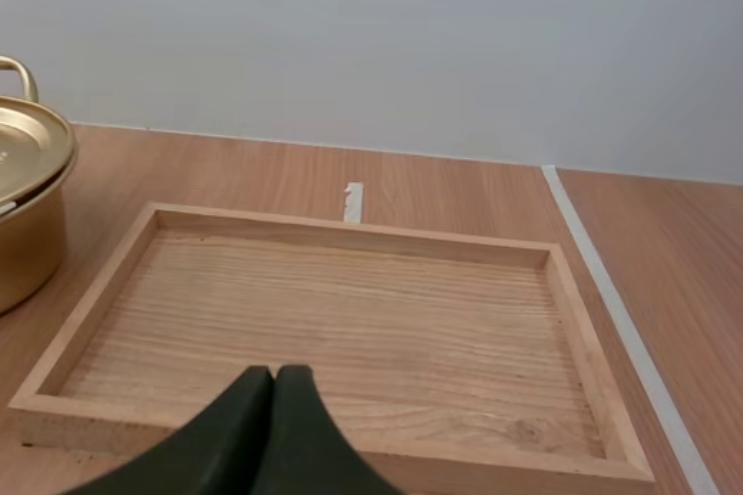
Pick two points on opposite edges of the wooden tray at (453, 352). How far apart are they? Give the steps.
Physical size ≈ 25.9 cm
Edge pixels: (65, 324), (614, 381)
Apparent size = √((614 - 65)² + (381 - 324)²) = 552 px
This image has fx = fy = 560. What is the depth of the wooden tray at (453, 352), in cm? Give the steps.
Depth = focal length · physical size / apparent size = 560 · 25.9 / 552 = 26.3 cm
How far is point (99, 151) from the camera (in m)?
0.452
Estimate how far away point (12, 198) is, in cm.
25.3
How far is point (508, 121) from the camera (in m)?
0.459
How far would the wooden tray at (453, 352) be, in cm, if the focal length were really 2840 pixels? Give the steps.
Depth = focal length · physical size / apparent size = 2840 · 25.9 / 552 = 133.3 cm
